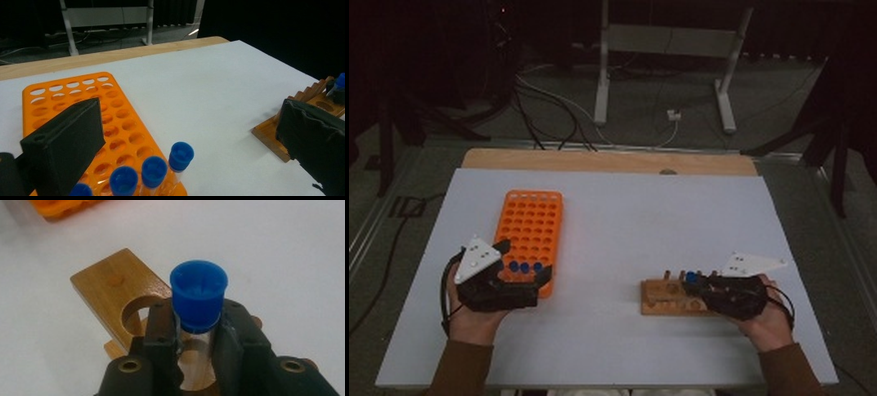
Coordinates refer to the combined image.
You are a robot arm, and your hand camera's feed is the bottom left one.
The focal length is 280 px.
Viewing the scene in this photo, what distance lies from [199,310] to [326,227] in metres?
0.268

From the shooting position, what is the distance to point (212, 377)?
0.090 meters

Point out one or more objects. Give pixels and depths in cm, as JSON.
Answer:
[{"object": "wooden rack", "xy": [157, 288], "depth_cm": 13.3}]

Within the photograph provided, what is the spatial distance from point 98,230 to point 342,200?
267mm

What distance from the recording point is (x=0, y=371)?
204 millimetres

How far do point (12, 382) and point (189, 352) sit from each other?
0.172 m

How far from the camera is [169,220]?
1.011ft

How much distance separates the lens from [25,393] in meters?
0.192

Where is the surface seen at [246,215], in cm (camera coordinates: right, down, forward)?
(7.9, -8.7, 30.4)

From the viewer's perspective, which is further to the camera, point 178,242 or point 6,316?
point 178,242

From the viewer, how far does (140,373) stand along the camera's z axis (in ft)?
0.221

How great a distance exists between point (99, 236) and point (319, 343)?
0.228m

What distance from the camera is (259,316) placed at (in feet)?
0.729

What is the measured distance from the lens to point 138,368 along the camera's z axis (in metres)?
0.069

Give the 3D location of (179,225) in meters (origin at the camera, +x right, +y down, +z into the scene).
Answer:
(0.007, -0.077, 0.301)

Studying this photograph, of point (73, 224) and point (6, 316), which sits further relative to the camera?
point (73, 224)

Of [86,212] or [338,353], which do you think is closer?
[338,353]

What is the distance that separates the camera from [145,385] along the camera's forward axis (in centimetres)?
6.3
